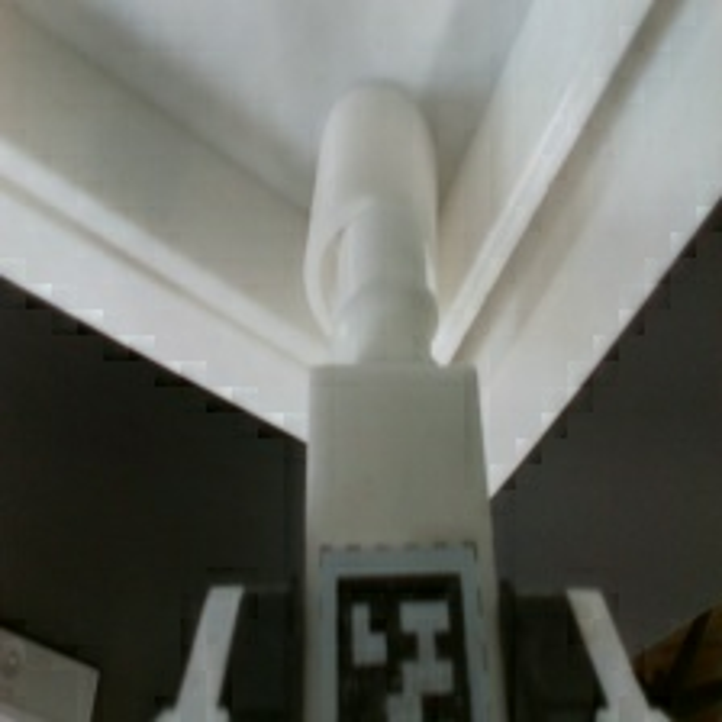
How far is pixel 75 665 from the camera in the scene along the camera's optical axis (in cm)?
32.6

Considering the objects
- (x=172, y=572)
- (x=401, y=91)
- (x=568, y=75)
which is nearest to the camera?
(x=568, y=75)

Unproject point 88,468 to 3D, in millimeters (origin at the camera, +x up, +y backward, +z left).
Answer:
(-29, -229, 124)

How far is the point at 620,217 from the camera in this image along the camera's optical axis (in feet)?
0.36

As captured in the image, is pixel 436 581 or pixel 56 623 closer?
pixel 436 581

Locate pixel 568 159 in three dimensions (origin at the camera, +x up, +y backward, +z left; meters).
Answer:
(0.024, -0.110, -0.044)

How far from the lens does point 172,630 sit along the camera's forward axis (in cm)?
30.2

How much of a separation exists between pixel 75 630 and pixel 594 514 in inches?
11.80

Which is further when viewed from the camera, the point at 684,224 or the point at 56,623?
the point at 56,623

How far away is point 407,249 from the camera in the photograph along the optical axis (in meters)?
0.10

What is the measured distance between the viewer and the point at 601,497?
0.20m

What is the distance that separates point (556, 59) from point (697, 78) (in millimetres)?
26

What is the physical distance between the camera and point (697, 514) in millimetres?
201

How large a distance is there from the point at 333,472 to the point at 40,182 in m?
0.09

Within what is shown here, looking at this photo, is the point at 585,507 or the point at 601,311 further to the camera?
the point at 585,507

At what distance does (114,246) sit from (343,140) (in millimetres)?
59

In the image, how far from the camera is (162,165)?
0.431 feet

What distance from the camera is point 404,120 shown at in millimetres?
126

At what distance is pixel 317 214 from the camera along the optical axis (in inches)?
5.00

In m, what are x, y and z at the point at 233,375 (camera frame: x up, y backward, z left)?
(-0.003, -0.145, 0.038)

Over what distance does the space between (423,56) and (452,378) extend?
0.06 metres

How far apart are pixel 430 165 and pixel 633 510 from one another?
133 mm

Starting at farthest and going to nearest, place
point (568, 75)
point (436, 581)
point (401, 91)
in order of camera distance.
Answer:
point (401, 91) → point (568, 75) → point (436, 581)
